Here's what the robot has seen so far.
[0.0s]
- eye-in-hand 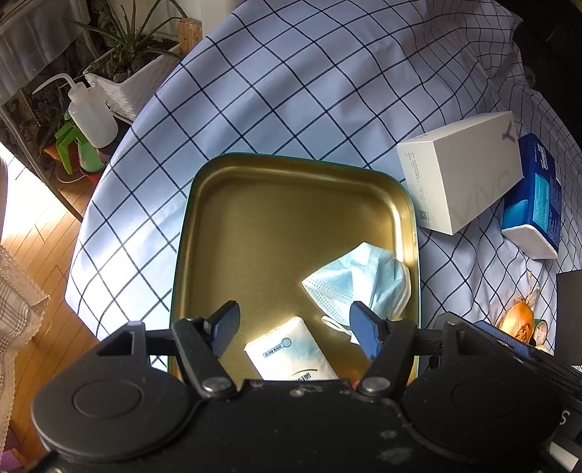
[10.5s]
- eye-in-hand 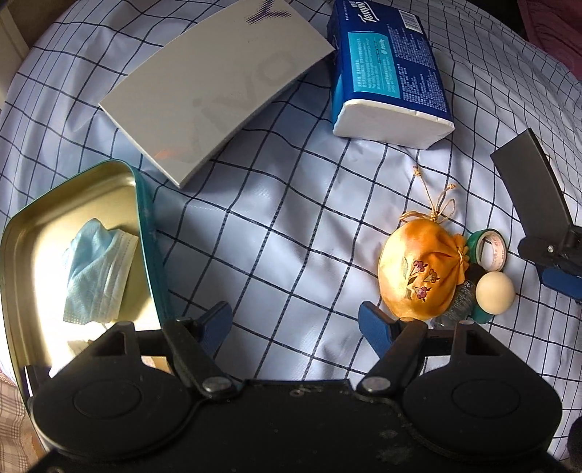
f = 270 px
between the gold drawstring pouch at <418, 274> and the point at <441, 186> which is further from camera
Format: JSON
{"estimate": "point at <441, 186>"}

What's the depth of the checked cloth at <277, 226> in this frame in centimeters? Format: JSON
{"estimate_cm": 20.2}

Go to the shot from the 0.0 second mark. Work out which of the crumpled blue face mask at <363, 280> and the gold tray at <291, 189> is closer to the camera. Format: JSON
{"estimate": "crumpled blue face mask"}

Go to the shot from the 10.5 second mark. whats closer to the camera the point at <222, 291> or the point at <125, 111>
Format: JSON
{"estimate": "point at <125, 111>"}

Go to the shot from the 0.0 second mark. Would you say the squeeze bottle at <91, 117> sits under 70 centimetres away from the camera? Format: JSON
{"estimate": true}

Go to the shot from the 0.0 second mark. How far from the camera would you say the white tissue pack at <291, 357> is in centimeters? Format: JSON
{"estimate_cm": 19.4}

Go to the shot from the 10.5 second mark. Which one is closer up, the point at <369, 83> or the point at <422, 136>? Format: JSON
{"estimate": "point at <369, 83>"}

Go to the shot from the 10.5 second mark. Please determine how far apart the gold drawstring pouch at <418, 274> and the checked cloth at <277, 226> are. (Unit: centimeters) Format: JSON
{"estimate_cm": 10.9}

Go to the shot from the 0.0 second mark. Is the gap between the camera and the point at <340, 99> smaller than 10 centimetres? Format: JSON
{"estimate": false}

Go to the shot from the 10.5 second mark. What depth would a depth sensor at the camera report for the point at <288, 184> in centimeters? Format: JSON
{"estimate_cm": 21.4}

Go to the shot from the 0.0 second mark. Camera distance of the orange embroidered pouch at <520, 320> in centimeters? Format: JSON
{"estimate_cm": 23.9}

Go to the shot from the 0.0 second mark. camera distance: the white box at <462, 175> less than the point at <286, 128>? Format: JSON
{"estimate": true}

